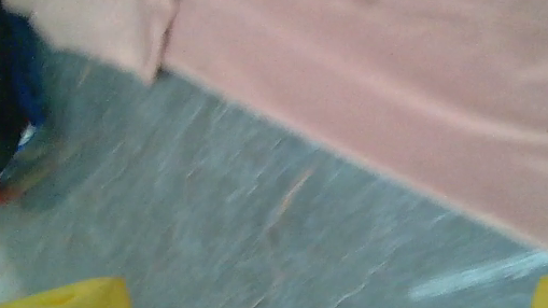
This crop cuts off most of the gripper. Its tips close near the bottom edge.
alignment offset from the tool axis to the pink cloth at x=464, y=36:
75mm right, 21mm up
